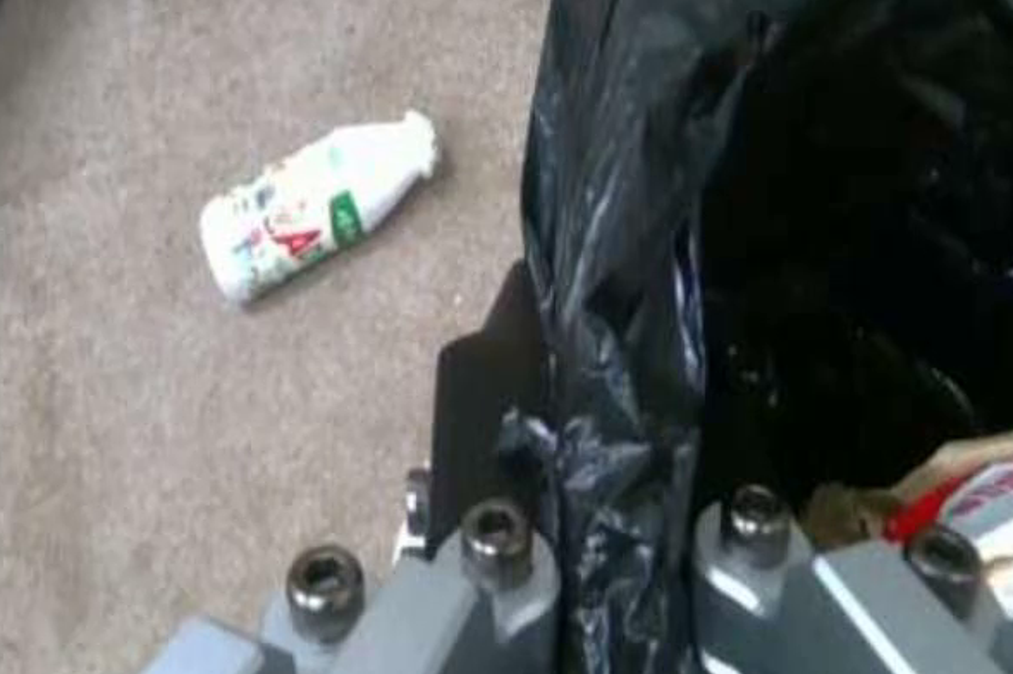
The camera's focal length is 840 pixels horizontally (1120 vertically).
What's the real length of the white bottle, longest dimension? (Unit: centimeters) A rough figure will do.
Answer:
14 centimeters
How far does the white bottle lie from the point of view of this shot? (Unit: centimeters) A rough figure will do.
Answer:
49 centimeters
